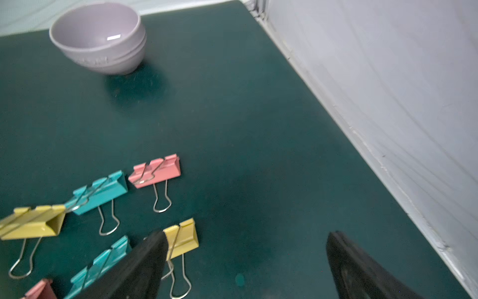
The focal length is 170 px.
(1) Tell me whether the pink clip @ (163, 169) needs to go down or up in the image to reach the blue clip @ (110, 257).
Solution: Down.
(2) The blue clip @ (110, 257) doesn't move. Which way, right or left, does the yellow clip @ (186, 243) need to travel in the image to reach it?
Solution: Left.
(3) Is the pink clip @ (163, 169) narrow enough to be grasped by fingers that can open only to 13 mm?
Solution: No.
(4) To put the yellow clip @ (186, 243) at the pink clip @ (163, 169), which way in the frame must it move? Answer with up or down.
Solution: Up.
